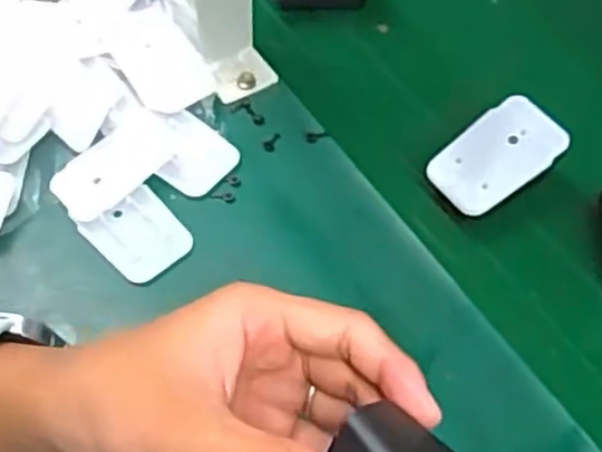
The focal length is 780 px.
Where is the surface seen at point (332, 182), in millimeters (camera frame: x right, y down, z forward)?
(17, -24, 448)

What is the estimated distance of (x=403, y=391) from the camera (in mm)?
270

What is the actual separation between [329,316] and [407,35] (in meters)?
0.31

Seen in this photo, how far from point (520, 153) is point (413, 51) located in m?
0.14

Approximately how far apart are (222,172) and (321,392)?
17.3 cm

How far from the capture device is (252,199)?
1.441 feet

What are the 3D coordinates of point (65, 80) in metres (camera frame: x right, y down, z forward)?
(-0.143, -0.087, 0.466)

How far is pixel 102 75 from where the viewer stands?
0.47 metres

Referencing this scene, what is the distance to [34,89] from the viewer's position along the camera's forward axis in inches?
18.10

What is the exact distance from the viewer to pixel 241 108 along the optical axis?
47.6cm

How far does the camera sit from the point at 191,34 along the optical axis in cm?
47.9

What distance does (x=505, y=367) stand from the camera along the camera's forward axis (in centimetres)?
38.9

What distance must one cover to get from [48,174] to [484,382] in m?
0.26

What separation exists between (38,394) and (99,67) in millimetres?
257

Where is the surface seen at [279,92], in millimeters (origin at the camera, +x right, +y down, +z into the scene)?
(-15, -82, 488)

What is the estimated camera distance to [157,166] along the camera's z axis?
1.447 ft

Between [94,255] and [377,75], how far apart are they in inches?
8.89

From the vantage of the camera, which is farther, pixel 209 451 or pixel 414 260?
pixel 414 260

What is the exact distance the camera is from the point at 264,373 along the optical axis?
29.9 cm
